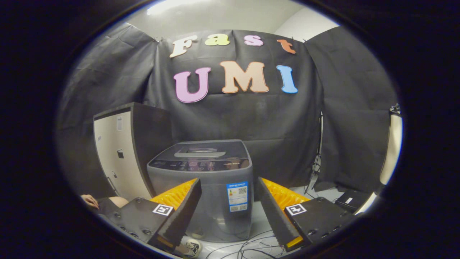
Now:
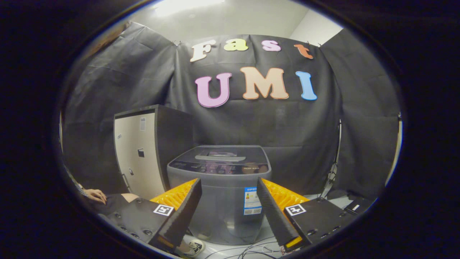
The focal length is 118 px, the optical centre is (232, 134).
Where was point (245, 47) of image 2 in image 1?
[227, 42]
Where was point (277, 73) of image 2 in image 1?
[257, 67]
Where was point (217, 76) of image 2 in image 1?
[196, 71]
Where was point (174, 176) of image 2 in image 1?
[156, 176]
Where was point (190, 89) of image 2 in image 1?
[169, 85]
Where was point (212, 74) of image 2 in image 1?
[191, 69]
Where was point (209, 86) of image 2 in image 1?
[188, 81]
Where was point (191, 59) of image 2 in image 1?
[171, 55]
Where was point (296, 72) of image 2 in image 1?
[277, 66]
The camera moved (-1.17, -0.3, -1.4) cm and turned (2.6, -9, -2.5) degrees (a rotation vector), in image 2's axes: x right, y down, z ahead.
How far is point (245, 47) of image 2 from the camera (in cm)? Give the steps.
In image 1: (227, 42)
Lens distortion: too large to triangulate
Depth ≈ 75.2 cm
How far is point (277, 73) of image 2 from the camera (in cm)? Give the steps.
In image 1: (257, 67)
Lens distortion: too large to triangulate
Depth ≈ 72.4 cm
